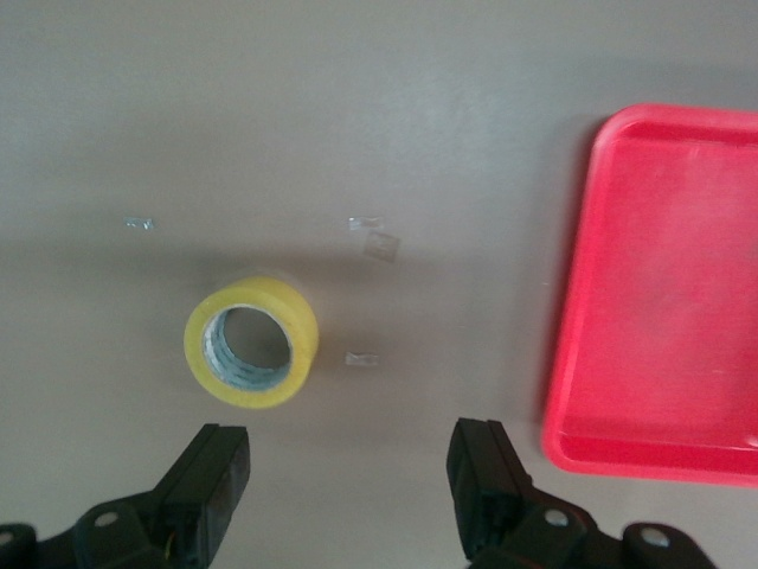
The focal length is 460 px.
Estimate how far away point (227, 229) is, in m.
0.413
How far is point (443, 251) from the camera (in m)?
0.415
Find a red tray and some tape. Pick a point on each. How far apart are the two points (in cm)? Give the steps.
Red tray: at (654, 397), depth: about 44.2 cm
Tape: at (243, 384), depth: about 40.6 cm
Difference in the image plane: about 38.8 cm
Depth difference = 44.2 - 40.6 = 3.6 cm
Distance = sqrt(difference in the image plane^2 + depth difference^2) = sqrt(38.8^2 + 3.6^2) = 39.0 cm
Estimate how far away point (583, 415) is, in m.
0.446
